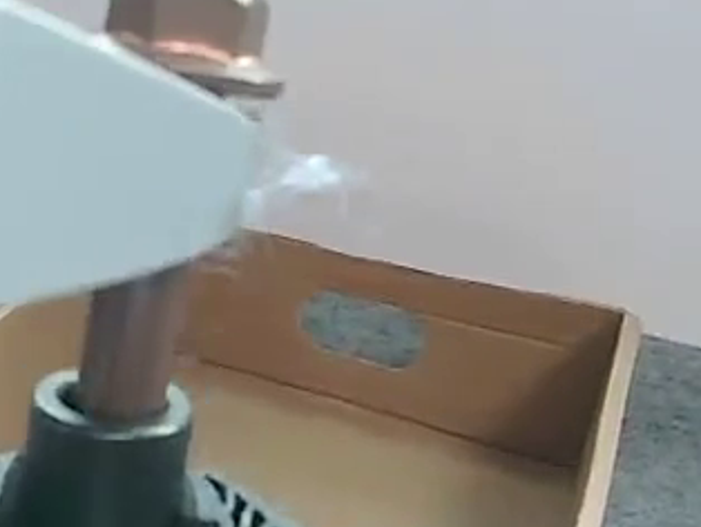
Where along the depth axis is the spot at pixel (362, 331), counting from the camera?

41.2 centimeters

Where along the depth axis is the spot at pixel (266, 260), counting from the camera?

37.4 centimeters

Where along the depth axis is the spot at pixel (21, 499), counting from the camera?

10.8 centimeters

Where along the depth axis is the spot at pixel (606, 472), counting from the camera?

27.0 centimeters

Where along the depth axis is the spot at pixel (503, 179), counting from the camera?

44.3 centimeters

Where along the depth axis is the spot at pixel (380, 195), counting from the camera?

46.7 centimeters

